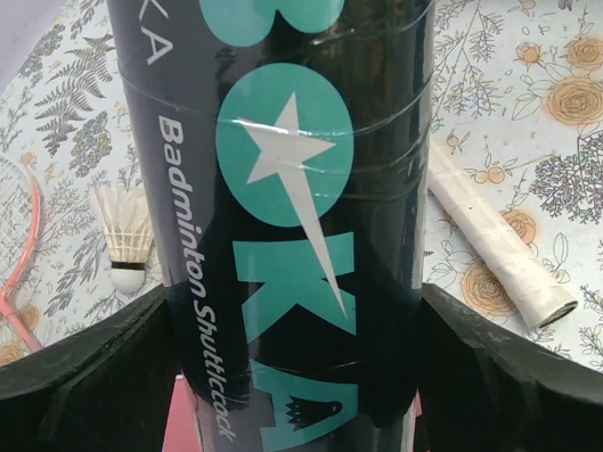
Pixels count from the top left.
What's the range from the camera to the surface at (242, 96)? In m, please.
0.080 m
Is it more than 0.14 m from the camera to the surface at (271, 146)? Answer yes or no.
no
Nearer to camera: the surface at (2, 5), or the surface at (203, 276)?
the surface at (203, 276)
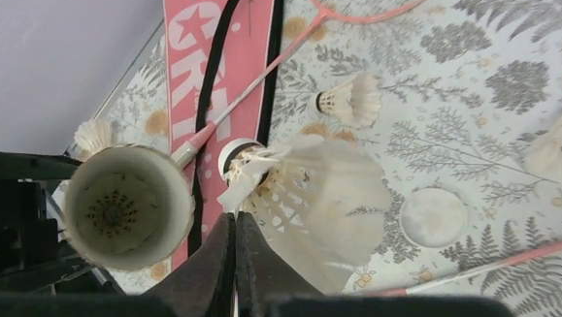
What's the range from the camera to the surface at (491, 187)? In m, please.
0.448 m
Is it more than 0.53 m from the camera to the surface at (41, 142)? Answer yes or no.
yes
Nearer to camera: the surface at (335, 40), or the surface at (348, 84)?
the surface at (348, 84)
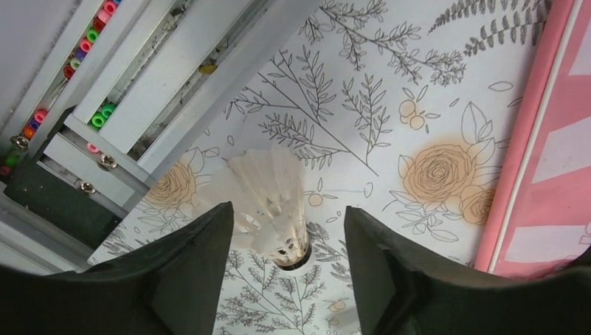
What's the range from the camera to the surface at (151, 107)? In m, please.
0.198 m
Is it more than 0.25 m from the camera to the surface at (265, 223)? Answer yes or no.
no
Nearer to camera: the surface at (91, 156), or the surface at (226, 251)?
the surface at (226, 251)
